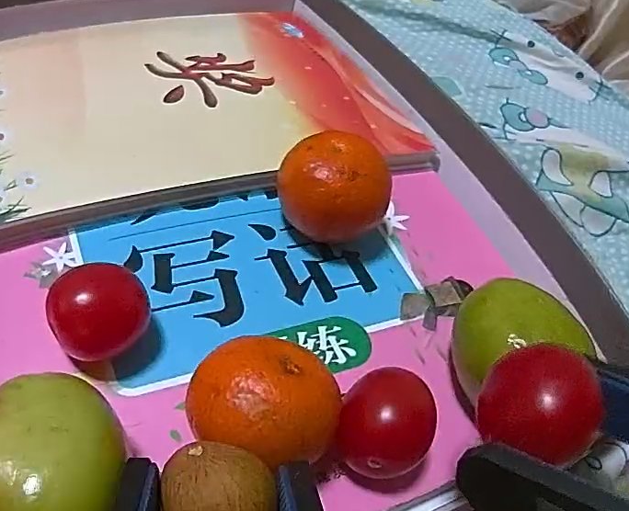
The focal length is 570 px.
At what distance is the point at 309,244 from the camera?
0.679ft

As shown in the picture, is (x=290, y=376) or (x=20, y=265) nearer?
(x=290, y=376)

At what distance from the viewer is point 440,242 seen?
0.748 ft

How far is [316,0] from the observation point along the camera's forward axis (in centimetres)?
32.3

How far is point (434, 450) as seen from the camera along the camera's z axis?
6.38 inches

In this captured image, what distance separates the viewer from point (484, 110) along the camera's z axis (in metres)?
0.310

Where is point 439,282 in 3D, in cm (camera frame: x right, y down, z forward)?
(4.7, 0.9, 21.2)

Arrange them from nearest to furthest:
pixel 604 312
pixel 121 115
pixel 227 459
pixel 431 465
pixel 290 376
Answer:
pixel 227 459 → pixel 290 376 → pixel 431 465 → pixel 604 312 → pixel 121 115

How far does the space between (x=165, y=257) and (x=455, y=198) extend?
5.26 inches

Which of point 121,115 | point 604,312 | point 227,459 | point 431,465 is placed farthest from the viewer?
point 121,115

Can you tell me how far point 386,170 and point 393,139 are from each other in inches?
2.24

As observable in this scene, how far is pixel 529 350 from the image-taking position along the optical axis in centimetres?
12.6

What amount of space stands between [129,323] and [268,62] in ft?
0.574

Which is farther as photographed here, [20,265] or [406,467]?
[20,265]

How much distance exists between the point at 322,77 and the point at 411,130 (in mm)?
52

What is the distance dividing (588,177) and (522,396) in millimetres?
222

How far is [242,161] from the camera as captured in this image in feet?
0.707

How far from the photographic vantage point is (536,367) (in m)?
0.120

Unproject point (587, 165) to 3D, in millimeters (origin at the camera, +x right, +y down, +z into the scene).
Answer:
(156, -54, 296)

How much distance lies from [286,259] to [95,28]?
175 mm

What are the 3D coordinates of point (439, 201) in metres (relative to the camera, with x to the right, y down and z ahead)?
(0.055, -0.024, 0.246)

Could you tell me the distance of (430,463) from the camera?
159mm

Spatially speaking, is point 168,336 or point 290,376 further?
point 168,336
